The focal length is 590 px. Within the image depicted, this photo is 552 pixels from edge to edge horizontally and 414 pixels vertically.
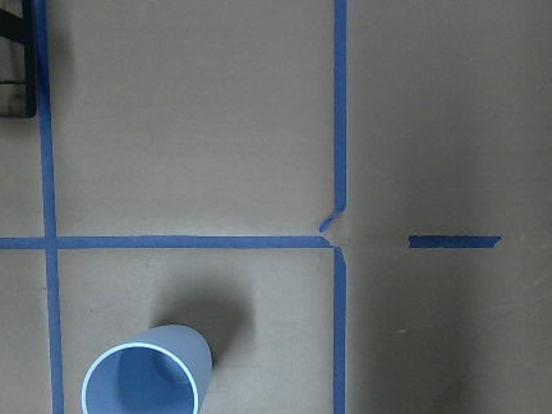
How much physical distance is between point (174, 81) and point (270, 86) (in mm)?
77

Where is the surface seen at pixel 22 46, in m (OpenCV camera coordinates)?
(-0.203, -0.128, 0.494)

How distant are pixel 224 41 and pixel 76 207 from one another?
0.18 meters

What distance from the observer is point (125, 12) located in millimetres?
487

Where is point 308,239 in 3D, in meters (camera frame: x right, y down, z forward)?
(0.027, 0.027, 0.482)

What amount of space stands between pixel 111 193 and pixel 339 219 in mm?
188

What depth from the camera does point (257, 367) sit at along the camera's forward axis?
19.39 inches

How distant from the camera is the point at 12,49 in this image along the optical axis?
0.50 meters

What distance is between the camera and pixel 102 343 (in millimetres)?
505

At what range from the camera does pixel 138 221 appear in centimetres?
49.6

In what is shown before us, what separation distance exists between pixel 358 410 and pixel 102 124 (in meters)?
0.32

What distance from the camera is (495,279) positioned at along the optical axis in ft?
1.54

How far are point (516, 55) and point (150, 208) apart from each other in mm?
318

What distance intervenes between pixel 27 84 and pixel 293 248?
0.25m

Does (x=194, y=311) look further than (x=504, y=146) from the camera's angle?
Yes

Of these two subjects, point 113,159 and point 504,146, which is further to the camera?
point 113,159

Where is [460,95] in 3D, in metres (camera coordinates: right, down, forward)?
(0.146, -0.089, 0.465)

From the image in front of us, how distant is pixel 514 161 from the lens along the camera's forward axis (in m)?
0.46

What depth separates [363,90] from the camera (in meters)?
0.47

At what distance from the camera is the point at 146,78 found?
48.9 cm
